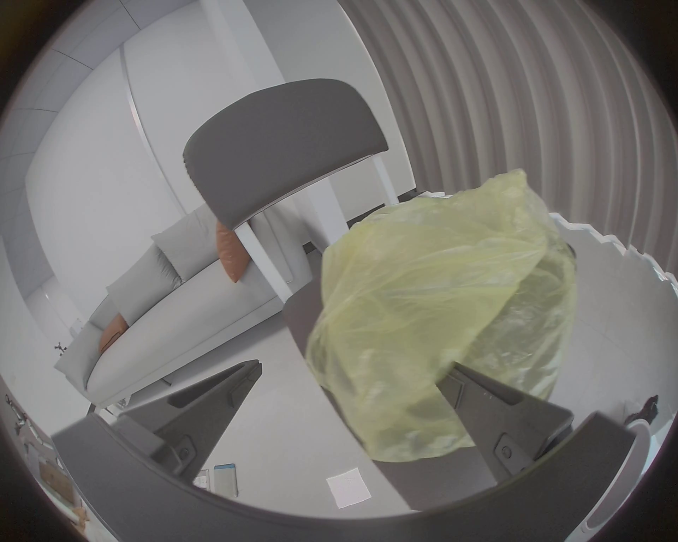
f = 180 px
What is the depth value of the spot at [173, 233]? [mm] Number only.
926
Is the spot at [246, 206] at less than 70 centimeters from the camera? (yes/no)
yes
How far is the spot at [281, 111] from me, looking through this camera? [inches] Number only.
9.8
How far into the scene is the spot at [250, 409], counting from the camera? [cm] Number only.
61.2
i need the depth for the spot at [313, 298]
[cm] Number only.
32.8
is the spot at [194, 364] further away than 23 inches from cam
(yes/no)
yes
